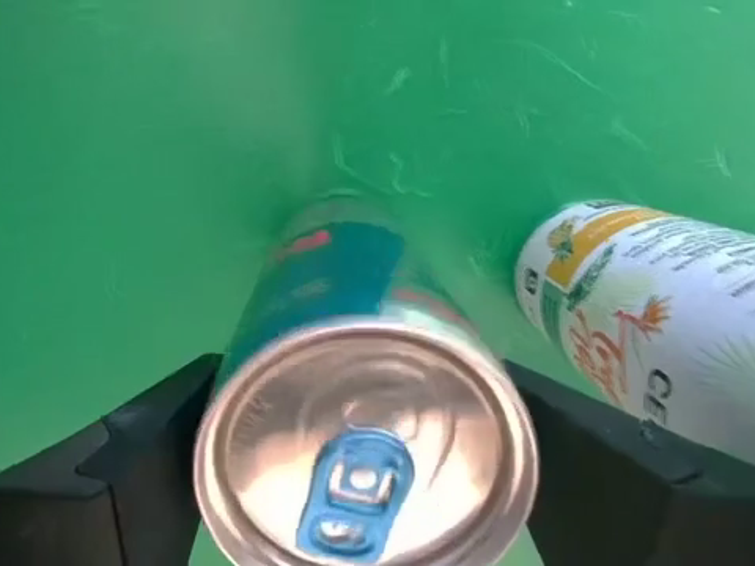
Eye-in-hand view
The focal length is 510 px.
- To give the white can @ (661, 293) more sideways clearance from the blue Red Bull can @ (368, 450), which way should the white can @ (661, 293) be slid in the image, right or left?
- Right.
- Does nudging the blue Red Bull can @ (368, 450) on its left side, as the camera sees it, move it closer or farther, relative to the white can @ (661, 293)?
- Closer.
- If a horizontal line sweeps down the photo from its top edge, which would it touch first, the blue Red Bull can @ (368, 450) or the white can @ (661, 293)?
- The white can.
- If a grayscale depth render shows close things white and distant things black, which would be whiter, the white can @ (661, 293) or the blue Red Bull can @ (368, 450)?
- The blue Red Bull can.
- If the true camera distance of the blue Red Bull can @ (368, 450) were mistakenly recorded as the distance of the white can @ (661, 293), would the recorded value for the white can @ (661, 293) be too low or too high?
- Too low.
